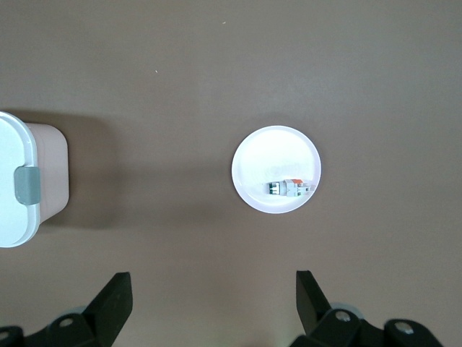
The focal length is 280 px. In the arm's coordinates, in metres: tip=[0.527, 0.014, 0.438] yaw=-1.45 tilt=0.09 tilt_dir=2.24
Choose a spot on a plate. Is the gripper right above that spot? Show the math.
Plate: at (276, 153)
Going straight down, the gripper lands at: (240, 170)
Offset right in the image ≈ 0.076 m
Offset up in the image ≈ 0.033 m
Image right, in the arm's axes = (cos(yaw), sin(yaw)) = (cos(-1.45), sin(-1.45)) = (0.121, -0.993)
Image up, in the arm's axes = (-sin(yaw), cos(yaw)) = (0.993, 0.121)
Move = offset right × image right + offset up × image up = 0.076 × (0.121, -0.993) + 0.033 × (0.993, 0.121) = (0.042, -0.071) m
Target = tip + move = (0.527, 0.014) + (0.042, -0.071) = (0.569, -0.057) m
Length of the move = √(0.042² + (-0.071)²) = 0.082 m
Lined up (within 0.02 m)? 0.082 ≥ 0.02, so no
